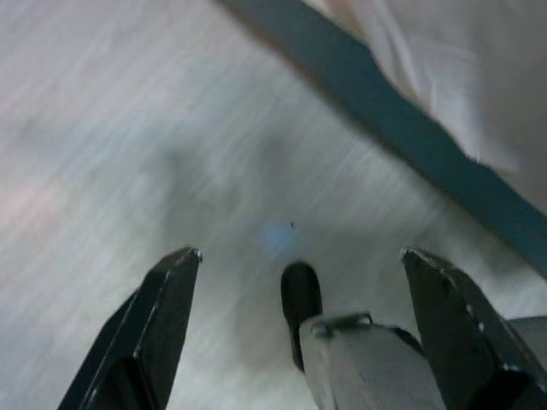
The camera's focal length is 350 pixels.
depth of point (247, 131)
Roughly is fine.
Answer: 639 mm.
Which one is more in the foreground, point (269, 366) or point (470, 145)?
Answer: Point (470, 145).
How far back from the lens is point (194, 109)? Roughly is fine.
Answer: 636 mm.
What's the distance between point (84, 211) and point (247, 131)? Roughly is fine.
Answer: 323 mm.
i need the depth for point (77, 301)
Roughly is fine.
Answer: 606 mm.
